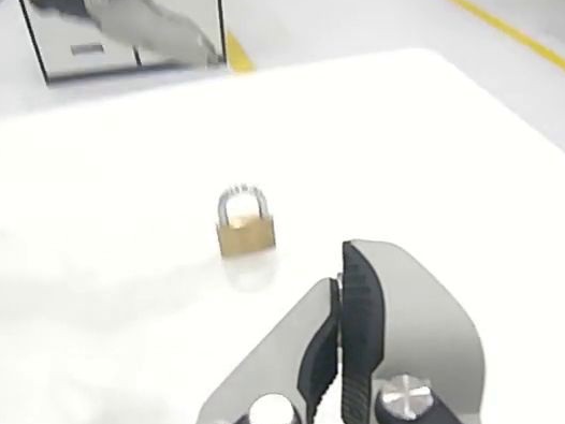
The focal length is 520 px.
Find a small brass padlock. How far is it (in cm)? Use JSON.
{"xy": [245, 223], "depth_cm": 39.6}
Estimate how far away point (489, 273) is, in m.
0.397
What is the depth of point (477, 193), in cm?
46.7
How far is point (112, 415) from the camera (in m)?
0.315
